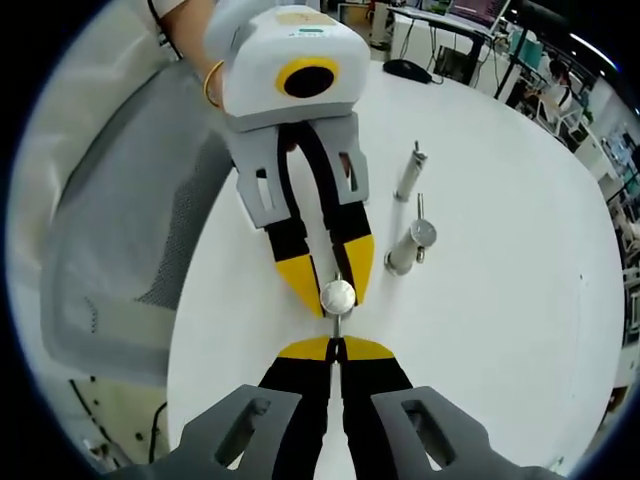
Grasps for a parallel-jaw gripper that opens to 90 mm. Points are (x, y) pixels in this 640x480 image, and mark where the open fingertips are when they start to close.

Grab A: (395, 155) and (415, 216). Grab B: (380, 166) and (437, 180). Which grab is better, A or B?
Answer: B

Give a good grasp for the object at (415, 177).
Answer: [[391, 168], [424, 171]]

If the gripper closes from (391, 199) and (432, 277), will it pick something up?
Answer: Yes

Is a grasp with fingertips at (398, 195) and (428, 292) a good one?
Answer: Yes

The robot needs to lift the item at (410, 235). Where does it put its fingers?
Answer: [[386, 281], [426, 206]]

